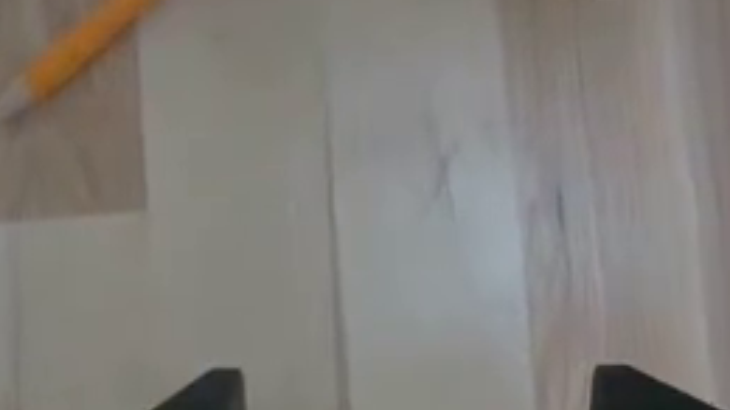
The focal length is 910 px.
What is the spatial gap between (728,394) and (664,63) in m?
0.081

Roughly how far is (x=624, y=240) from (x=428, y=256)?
4.8 cm

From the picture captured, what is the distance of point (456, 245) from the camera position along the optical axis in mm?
215

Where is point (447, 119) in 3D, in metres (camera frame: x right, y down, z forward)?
(0.019, -0.020, 0.219)

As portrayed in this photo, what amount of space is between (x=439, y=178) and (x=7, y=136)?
0.332ft

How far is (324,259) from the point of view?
21.2 centimetres

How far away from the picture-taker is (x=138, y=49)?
21.4cm

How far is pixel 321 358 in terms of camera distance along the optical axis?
0.209 meters

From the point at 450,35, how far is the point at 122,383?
4.43 inches

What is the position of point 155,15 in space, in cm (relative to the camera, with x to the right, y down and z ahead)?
(-5.0, -4.5, 21.5)

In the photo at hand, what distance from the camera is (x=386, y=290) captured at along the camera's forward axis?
0.697ft

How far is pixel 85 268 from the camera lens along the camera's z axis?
0.207 metres

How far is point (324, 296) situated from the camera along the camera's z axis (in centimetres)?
21.1

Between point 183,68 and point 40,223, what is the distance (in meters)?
0.049

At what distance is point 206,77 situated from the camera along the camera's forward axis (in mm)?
214

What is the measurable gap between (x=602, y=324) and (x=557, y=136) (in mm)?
46

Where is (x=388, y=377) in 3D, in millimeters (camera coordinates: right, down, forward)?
(5, 40, 210)

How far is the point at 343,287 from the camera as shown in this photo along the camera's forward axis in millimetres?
212
